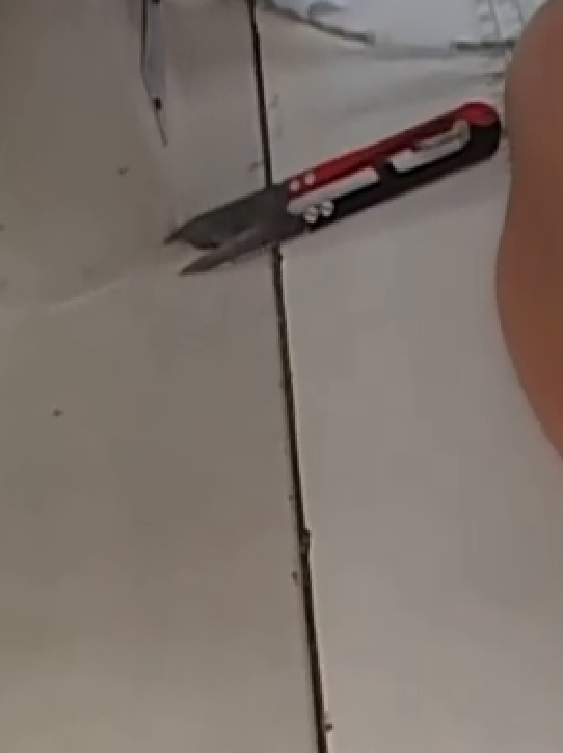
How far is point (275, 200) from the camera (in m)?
0.352
